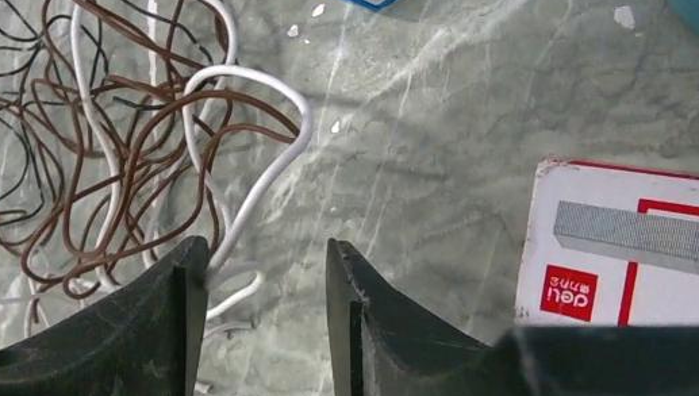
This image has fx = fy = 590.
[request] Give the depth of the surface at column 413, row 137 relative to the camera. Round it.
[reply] 16cm
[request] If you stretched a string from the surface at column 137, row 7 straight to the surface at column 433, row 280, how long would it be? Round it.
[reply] 16cm
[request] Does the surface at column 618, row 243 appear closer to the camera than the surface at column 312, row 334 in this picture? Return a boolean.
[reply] true
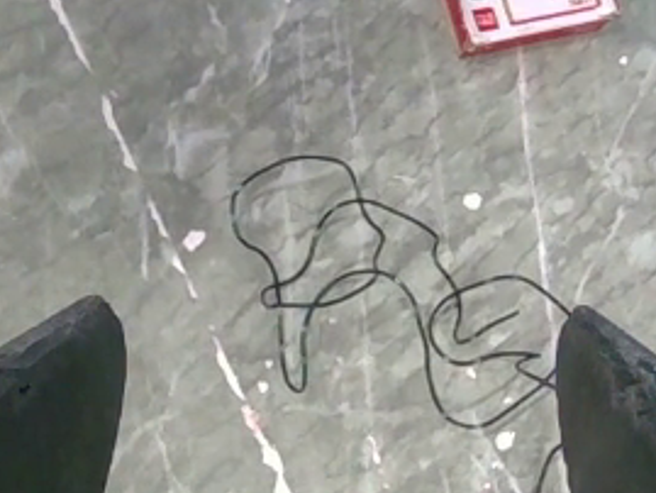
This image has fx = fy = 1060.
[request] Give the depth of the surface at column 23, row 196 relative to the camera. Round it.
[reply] 39cm
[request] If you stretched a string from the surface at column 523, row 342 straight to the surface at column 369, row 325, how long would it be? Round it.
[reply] 6cm
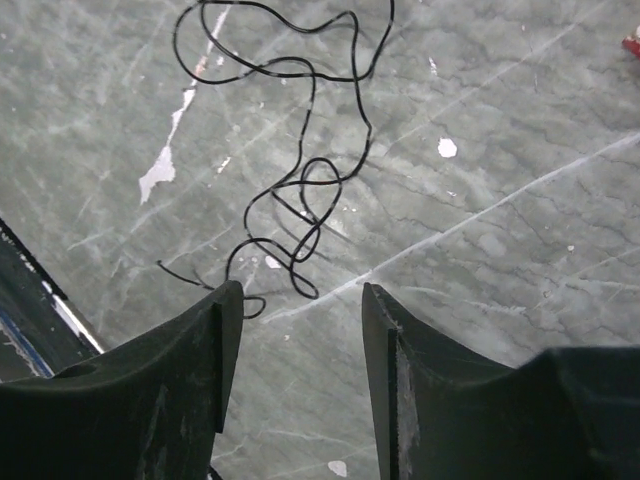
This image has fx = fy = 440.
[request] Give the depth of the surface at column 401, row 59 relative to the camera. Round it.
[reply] 16cm
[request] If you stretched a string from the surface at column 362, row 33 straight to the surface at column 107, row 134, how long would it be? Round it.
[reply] 16cm
